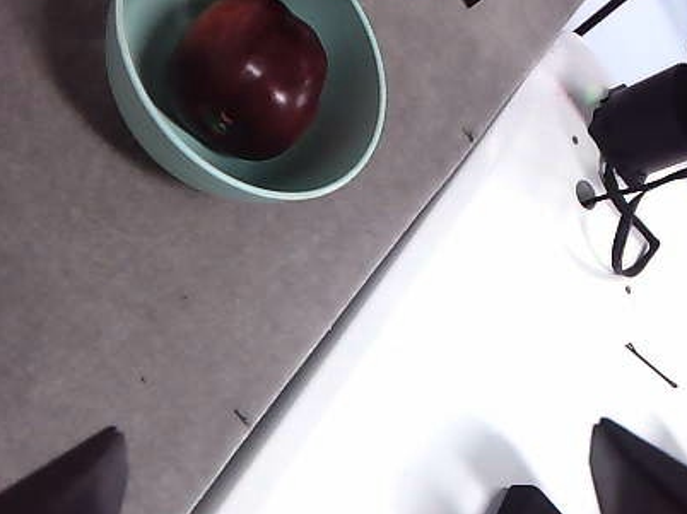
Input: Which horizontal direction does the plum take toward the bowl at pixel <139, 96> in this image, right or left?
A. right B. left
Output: B
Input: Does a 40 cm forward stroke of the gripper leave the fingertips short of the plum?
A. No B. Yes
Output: A
